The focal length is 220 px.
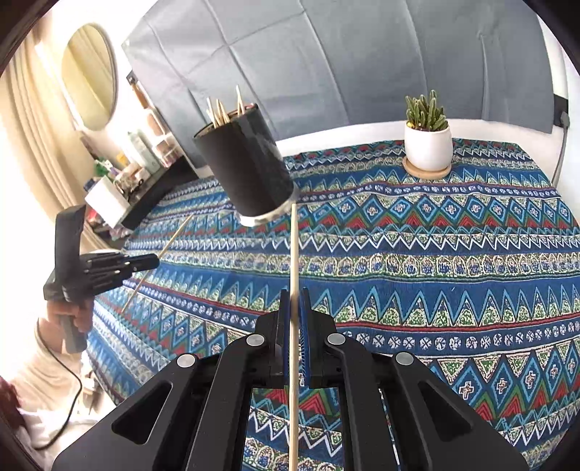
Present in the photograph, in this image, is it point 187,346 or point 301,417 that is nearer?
point 301,417

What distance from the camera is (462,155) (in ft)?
0.919

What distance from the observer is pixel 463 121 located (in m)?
0.341

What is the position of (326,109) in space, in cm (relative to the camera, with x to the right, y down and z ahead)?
(8.7, -31.4, 46.3)

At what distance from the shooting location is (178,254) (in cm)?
38.2

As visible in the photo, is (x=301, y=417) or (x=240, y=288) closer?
(x=301, y=417)

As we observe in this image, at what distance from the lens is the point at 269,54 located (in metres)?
0.381

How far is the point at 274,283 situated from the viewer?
261 millimetres

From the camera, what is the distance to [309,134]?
53.4 centimetres

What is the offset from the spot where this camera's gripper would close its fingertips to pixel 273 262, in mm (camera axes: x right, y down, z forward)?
(-22, -9, 155)

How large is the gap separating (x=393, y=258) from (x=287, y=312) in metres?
0.163

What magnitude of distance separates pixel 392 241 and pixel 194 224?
385 millimetres

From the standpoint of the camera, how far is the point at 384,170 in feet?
1.045

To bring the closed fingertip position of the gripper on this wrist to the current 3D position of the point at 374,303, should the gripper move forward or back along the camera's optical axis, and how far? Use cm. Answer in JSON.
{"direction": "forward", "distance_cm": 6.7}

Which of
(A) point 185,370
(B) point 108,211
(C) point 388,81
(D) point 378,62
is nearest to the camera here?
(A) point 185,370

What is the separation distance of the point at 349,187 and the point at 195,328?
0.991 feet

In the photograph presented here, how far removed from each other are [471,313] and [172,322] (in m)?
0.364

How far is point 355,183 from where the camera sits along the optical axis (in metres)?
0.332

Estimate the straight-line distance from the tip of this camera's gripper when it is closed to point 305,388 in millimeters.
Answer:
98

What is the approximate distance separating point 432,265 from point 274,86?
508 mm

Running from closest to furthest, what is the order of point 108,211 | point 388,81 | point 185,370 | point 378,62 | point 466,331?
point 185,370 < point 466,331 < point 378,62 < point 388,81 < point 108,211

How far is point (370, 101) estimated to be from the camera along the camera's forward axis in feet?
1.341

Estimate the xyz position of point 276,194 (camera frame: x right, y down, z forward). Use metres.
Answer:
(-0.020, -0.070, 0.333)

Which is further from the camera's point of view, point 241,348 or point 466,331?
point 466,331

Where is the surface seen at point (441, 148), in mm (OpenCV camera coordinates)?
(210, -127, 237)

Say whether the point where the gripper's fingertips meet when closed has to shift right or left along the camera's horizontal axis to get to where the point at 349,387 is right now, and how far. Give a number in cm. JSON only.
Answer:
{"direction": "right", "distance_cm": 1.7}

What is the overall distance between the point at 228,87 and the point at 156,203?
438mm
